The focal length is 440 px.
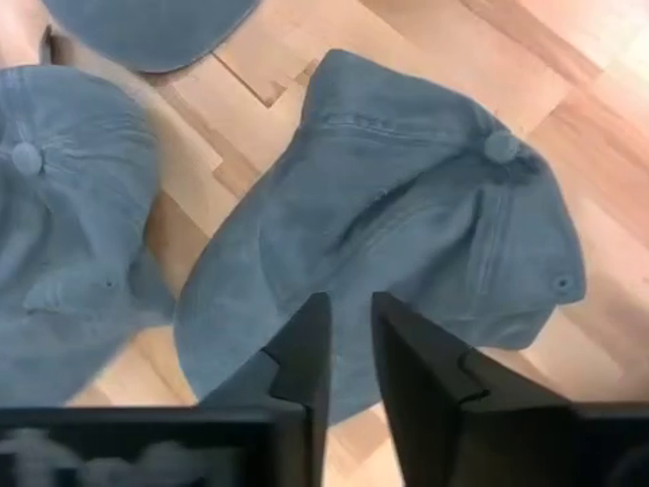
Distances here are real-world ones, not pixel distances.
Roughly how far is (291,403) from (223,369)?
252 millimetres

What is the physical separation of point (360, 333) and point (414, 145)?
122 mm

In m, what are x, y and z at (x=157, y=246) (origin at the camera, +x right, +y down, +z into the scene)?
(-0.124, 0.002, 0.325)

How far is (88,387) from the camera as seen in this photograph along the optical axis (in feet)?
1.07

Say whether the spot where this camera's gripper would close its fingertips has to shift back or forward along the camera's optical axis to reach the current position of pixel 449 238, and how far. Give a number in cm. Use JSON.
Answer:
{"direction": "forward", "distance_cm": 15.0}

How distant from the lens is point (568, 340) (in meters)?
0.30

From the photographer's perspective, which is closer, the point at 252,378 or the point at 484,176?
the point at 252,378

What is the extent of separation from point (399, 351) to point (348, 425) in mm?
256

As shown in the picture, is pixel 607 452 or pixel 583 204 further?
pixel 583 204

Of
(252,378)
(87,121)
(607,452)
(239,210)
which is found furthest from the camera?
(239,210)

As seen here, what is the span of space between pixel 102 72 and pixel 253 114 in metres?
0.11

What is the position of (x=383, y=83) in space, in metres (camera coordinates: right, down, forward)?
(0.035, -0.096, 0.265)

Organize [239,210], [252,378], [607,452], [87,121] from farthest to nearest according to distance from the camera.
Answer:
[239,210]
[87,121]
[252,378]
[607,452]

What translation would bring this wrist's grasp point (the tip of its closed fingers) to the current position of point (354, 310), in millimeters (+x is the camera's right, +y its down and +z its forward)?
(10, 24, 169)

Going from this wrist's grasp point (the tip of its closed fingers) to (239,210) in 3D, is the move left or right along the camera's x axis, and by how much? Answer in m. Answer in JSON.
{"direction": "left", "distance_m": 0.066}

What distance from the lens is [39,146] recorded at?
22.7 cm

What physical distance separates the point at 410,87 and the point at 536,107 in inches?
3.93

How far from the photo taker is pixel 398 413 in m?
0.09

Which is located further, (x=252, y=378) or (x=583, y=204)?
(x=583, y=204)

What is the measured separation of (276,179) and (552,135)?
190 millimetres

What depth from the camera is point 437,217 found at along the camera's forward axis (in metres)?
0.26

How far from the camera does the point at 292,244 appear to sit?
0.27 m

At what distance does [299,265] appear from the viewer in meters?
0.28

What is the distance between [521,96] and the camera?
0.987 ft

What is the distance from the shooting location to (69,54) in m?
0.32

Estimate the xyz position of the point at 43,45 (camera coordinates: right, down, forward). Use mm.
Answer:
(-208, -147, 320)

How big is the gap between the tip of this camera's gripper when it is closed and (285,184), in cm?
17.5
